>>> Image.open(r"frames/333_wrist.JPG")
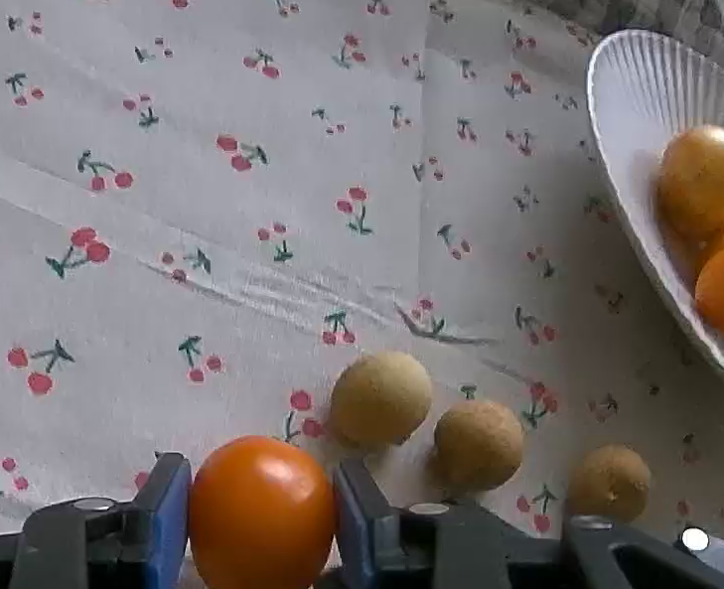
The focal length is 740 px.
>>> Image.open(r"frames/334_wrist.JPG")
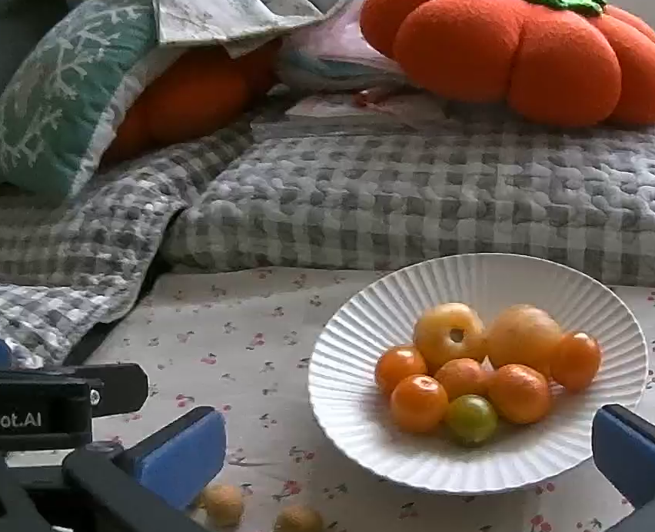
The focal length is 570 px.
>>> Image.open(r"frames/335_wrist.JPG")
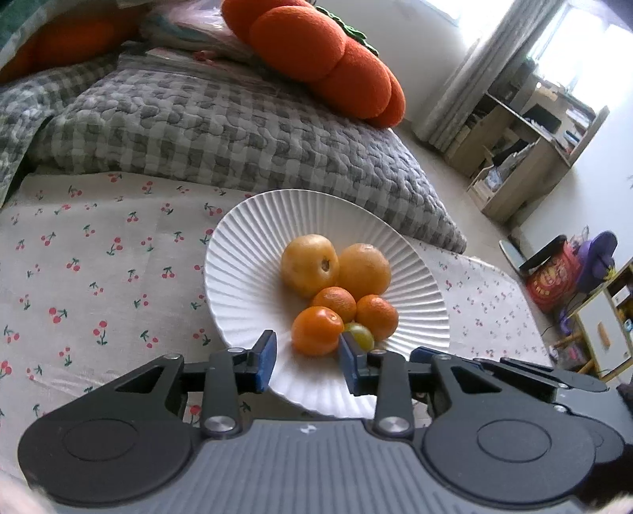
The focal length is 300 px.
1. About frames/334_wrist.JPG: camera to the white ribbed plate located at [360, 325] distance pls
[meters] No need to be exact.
0.40 meters
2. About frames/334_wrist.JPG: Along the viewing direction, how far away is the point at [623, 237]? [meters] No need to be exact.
0.42 meters
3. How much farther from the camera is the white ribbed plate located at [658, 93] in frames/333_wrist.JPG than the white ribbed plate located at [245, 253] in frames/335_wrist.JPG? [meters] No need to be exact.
0.11 meters
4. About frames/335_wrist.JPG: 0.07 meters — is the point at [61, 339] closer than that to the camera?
No
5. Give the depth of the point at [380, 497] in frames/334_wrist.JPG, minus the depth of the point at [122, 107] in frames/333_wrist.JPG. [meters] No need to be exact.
0.10 meters
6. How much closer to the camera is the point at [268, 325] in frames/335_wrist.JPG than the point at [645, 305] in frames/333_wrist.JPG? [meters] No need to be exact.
0.09 meters
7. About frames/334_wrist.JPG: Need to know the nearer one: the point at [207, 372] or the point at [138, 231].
The point at [207, 372]
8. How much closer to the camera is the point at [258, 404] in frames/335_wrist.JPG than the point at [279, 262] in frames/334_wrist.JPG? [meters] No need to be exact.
0.36 meters
